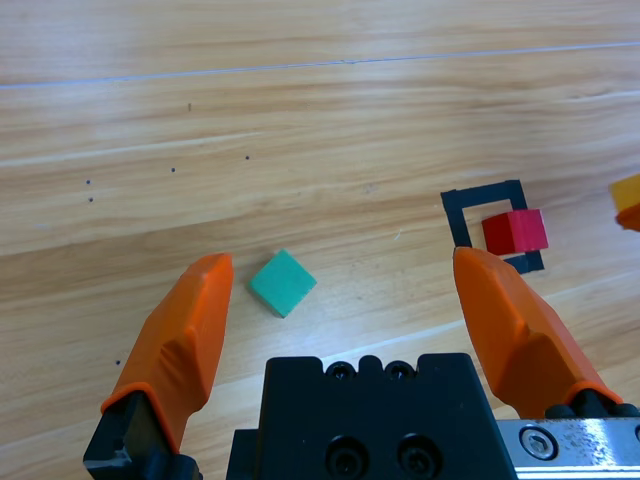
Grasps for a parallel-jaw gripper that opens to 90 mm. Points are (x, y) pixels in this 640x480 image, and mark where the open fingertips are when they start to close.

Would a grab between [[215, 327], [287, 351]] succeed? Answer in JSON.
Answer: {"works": false, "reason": "misses"}

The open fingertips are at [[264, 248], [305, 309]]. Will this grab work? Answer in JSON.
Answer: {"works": true}

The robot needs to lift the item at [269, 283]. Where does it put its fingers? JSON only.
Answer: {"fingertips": [[252, 259], [303, 310]]}

